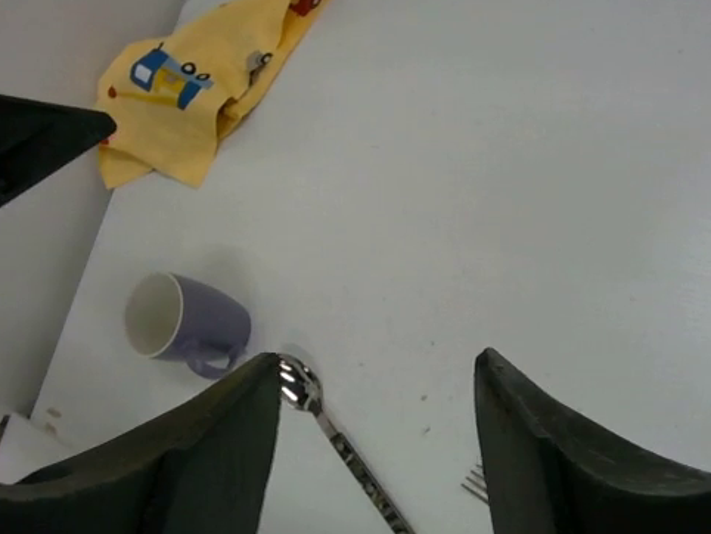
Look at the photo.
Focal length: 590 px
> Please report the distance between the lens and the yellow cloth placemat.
about 0.702 meters
